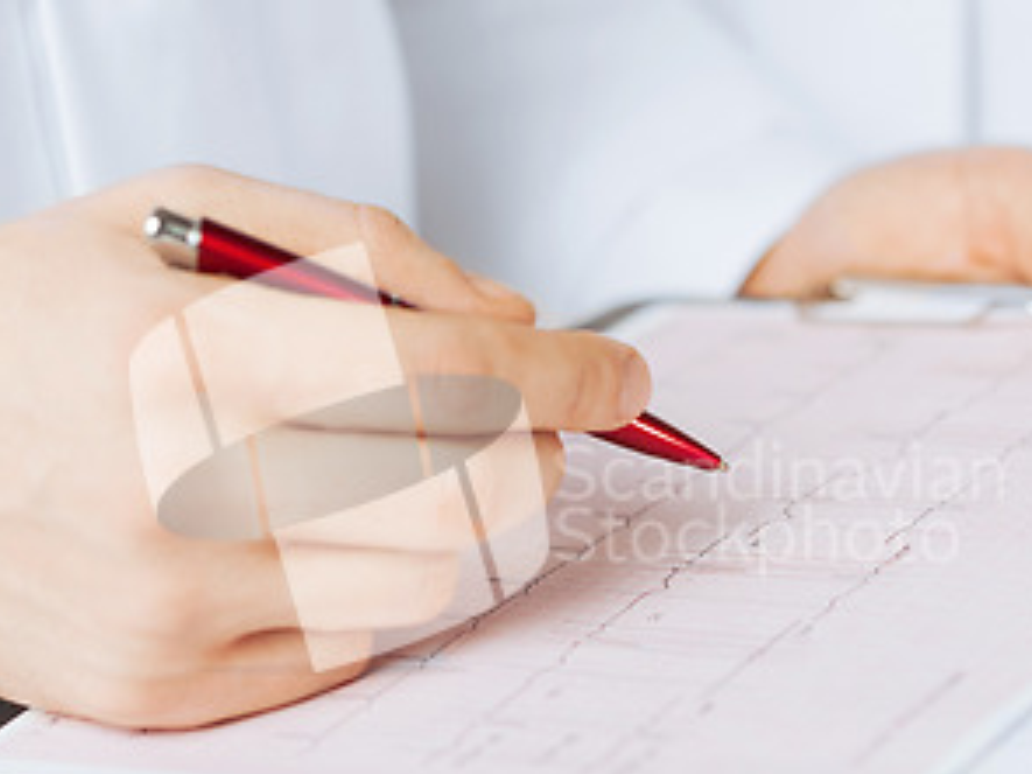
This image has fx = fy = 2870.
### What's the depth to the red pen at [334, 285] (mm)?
approximately 481 millimetres

